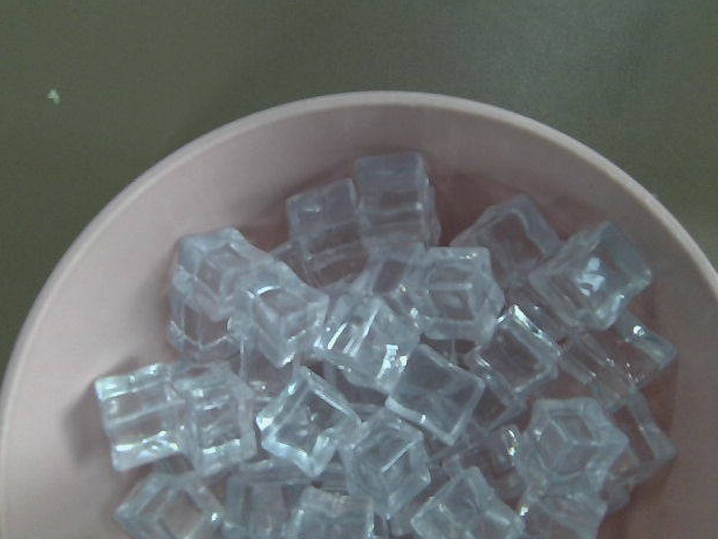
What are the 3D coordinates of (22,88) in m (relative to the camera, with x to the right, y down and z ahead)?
(-0.148, -0.079, 0.238)

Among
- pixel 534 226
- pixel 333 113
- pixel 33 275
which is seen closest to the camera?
pixel 333 113

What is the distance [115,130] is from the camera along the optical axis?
0.237 m

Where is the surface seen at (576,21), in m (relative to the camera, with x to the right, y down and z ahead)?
(0.096, -0.109, 0.237)

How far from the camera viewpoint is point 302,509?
0.562 ft

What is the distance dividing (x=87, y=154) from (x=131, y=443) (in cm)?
13.5

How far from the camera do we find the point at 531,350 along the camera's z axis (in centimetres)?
16.8

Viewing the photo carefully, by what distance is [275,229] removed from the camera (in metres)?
0.191

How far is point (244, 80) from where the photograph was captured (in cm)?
23.7

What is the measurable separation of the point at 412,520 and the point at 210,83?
0.631ft

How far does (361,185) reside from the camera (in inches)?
6.82

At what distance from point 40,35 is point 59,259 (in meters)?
0.099

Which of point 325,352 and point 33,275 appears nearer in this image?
point 325,352

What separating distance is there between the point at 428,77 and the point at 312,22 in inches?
2.22

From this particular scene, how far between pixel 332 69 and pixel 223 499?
176 mm

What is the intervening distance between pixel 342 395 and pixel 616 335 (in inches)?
3.41

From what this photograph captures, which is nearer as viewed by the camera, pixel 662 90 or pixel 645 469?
pixel 645 469

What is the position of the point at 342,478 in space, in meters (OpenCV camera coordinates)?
(-0.005, 0.066, 0.172)

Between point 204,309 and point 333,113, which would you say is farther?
point 204,309

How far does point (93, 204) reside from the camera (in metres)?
0.236

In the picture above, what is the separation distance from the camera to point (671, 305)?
154 millimetres

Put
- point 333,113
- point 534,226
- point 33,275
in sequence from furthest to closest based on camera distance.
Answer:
point 33,275, point 534,226, point 333,113

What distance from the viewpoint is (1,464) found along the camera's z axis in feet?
0.455
